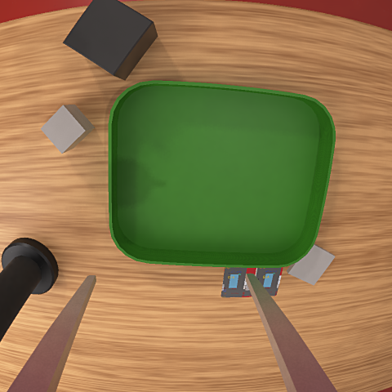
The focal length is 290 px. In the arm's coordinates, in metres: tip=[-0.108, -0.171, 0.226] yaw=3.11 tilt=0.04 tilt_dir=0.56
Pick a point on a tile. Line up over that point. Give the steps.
Tile: pixel (312, 264)
Going straight down, the gripper lands at: (174, 181)
Offset right in the image ≈ 0.197 m
Offset up in the image ≈ -0.121 m
Image right, in the arm's axes = (cos(yaw), sin(yaw)) = (cos(3.11), sin(3.11)) = (-1.000, 0.032)
Image up, in the arm's axes = (-sin(yaw), cos(yaw)) = (-0.032, -1.000)
Move = offset right * image right + offset up * image up = 0.197 * (-1.000, 0.032) + (-0.121) * (-0.032, -1.000) = (-0.193, 0.127) m
New position = tip + move = (-0.108, -0.171) + (-0.193, 0.127) = (-0.301, -0.044) m
Distance to move = sqrt((-0.193)^2 + 0.127^2) = 0.231 m
Already lined up (within 0.02 m)? 0.231 >= 0.02, so no
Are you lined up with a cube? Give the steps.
Cube: pixel (67, 127)
Going straight down, the gripper lands at: (174, 181)
Offset right in the image ≈ -0.114 m
Offset up in the image ≈ 0.072 m
Image right, in the arm's axes = (cos(yaw), sin(yaw)) = (cos(3.11), sin(3.11)) = (-1.000, 0.032)
Image up, in the arm's axes = (-sin(yaw), cos(yaw)) = (-0.032, -1.000)
Move = offset right * image right + offset up * image up = -0.114 * (-1.000, 0.032) + 0.072 * (-0.032, -1.000) = (0.112, -0.076) m
New position = tip + move = (-0.108, -0.171) + (0.112, -0.076) = (0.004, -0.247) m
Distance to move = sqrt(0.112^2 + (-0.076)^2) = 0.135 m
Lined up (within 0.02 m)? 0.135 >= 0.02, so no
